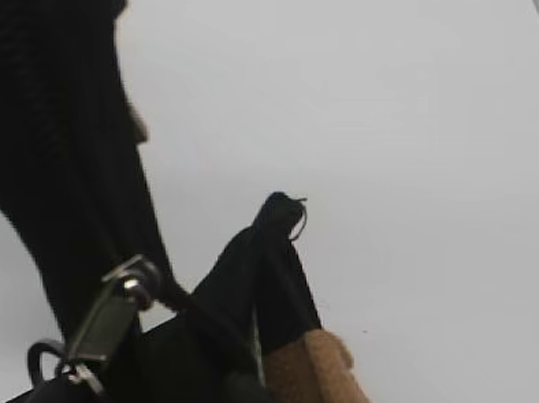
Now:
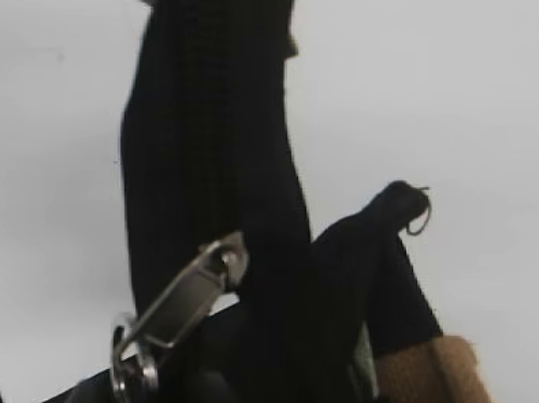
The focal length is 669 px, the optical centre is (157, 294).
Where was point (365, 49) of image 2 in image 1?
[303, 95]
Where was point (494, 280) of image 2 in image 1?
[418, 308]
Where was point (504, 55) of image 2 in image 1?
[429, 103]
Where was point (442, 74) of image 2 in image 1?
[373, 119]
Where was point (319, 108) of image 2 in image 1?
[259, 146]
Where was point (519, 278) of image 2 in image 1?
[441, 306]
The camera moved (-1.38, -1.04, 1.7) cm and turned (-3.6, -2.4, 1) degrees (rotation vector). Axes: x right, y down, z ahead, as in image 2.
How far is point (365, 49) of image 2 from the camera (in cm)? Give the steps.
Match in image 1: (303, 95)
Lens distortion: small
Without the rotation = (303, 95) rotated by (3.6, 2.4, -1) degrees = (332, 43)
Disparity in x = 332 - 365 = -33 px
Pixels from centre = 332 - 157 = 175 px
Depth = (focal length · move right - pixels from centre · move ahead) / disparity = (669 · (-1.38) - 175 · 1.7) / (-33) = (-923.22 - 297.5) / (-33) = -1220.72 / (-33) = 37.0 cm
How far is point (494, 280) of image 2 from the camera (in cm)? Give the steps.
Match in image 1: (418, 308)
Lens distortion: small
Without the rotation = (418, 308) rotated by (3.6, 2.4, -1) degrees = (451, 261)
Disparity in x = 451 - 494 = -43 px
Pixels from centre = 451 - 157 = 294 px
Depth = (focal length · move right - pixels from centre · move ahead) / disparity = (669 · (-1.38) - 294 · 1.7) / (-43) = (-923.22 - 499.8) / (-43) = -1423.02 / (-43) = 33.1 cm
